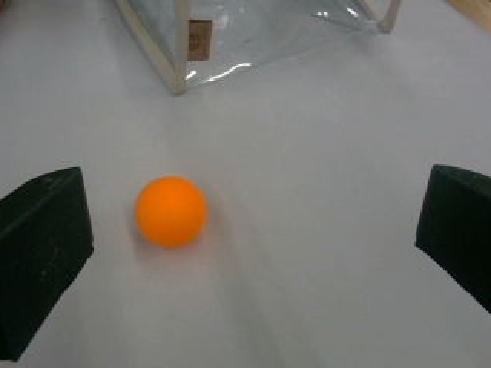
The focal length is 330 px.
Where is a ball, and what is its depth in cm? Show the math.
Position in the image: (169, 212)
Opposite edges: (134, 212), (204, 212)
Apparent size = 204 - 134 = 70 px
Physical size ~ 3.9 cm
Depth = focal length * physical size / apparent size = 330 * 3.9 / 70 = 18.4 cm
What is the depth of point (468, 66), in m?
0.312
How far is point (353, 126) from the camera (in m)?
0.264
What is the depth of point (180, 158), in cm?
23.8
